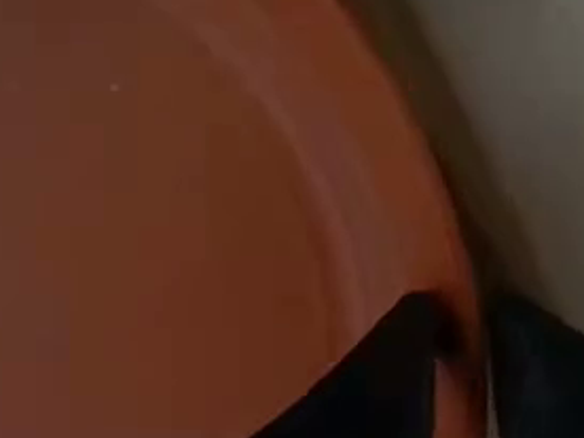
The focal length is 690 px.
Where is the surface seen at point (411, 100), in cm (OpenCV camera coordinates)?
(1.8, -1.7, 10.0)

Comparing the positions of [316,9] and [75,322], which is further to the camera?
[75,322]

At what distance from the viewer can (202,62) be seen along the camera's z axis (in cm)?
11.6

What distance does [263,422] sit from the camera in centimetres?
12.6

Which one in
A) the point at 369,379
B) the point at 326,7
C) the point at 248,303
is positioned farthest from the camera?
the point at 248,303

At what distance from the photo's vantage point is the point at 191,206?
123mm

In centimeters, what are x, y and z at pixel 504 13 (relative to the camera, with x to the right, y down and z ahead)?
(2.9, -2.8, 9.1)

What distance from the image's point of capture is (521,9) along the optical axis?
0.09m

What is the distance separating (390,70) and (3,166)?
0.08 m

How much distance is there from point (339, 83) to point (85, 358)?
7.5cm

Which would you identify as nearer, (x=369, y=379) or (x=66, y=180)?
(x=369, y=379)

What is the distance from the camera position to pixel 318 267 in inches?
4.49

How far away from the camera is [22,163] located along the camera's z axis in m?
0.14

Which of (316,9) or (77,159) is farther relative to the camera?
(77,159)

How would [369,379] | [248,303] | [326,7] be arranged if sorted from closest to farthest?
[369,379]
[326,7]
[248,303]

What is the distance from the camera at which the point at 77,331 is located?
13.9 centimetres

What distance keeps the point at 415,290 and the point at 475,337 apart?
0.01m

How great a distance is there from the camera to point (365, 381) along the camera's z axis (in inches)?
2.88

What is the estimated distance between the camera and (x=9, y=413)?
149mm

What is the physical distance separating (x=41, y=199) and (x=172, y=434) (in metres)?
0.05

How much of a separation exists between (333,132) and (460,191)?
0.02m

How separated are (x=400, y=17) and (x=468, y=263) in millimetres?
37

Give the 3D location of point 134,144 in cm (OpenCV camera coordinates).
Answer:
(-2.7, -1.3, 12.5)
